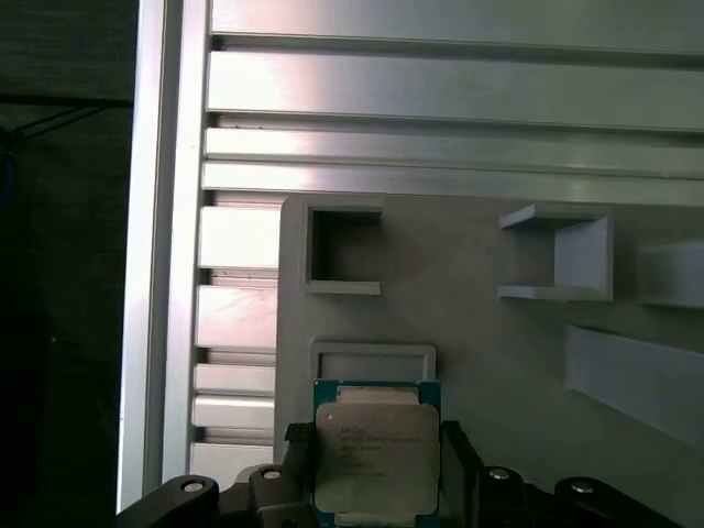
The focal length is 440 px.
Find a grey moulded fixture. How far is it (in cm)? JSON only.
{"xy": [563, 239], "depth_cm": 20.5}
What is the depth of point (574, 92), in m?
0.221
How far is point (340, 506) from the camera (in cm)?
14.8
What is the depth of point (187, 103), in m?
0.222
